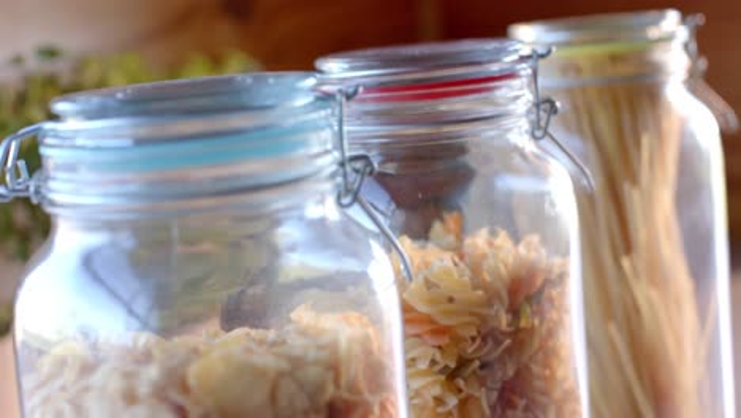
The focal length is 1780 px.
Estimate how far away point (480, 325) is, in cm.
71.6
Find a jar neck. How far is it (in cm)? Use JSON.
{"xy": [195, 197], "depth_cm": 62.6}
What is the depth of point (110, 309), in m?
0.639
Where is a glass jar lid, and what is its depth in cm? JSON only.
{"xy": [431, 83], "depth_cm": 71.1}
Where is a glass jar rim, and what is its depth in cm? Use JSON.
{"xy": [190, 97], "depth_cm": 62.1}
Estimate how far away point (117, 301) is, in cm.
63.9
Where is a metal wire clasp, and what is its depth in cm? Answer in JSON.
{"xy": [357, 179], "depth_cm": 67.6}
